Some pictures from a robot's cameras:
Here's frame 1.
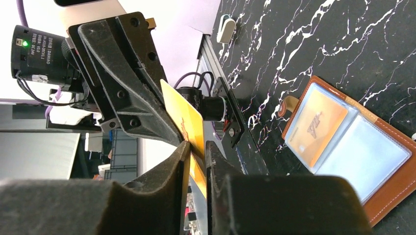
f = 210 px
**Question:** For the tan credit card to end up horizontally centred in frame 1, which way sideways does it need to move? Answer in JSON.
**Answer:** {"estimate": "left"}

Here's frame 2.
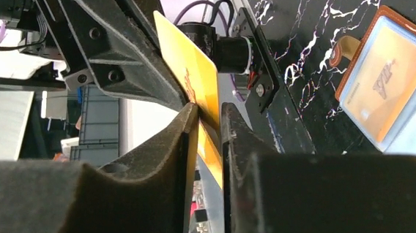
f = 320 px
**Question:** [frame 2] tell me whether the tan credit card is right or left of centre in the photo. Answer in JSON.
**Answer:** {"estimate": "right"}

